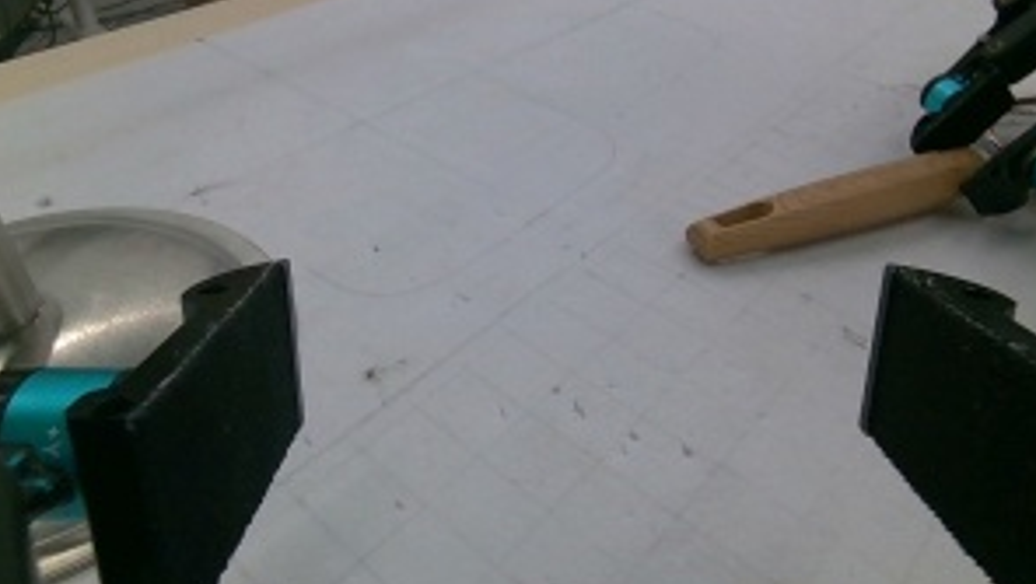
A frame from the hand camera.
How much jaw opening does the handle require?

0.8in.

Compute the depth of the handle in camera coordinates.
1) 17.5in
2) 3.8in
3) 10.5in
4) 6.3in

3

